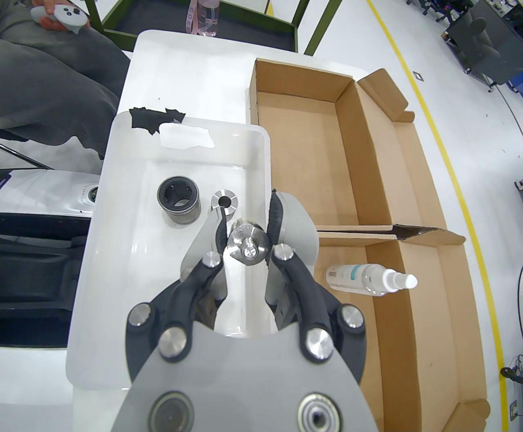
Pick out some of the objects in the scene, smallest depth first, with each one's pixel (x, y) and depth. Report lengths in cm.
1. clear spray bottle: [375, 280], 22.8 cm
2. white plastic tray: [133, 251], 28.0 cm
3. black and silver bearing: [178, 196], 30.0 cm
4. cardboard box: [351, 151], 39.8 cm
5. clear water bottle: [207, 10], 62.6 cm

